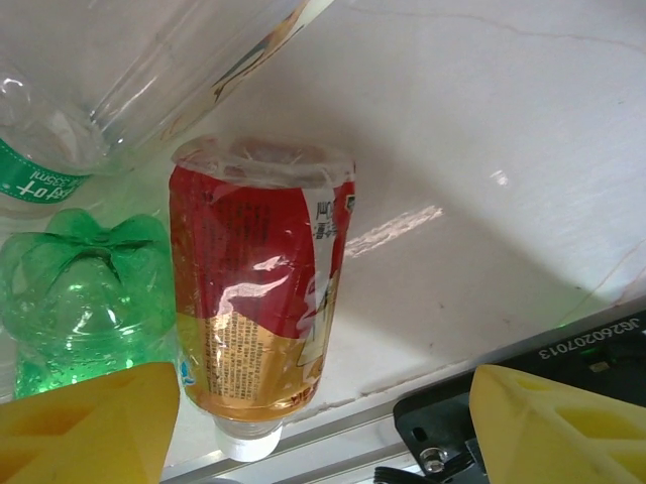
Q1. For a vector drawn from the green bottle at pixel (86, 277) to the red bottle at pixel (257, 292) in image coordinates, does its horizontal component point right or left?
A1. right

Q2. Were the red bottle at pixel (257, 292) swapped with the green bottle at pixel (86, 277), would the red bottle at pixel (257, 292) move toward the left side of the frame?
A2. yes

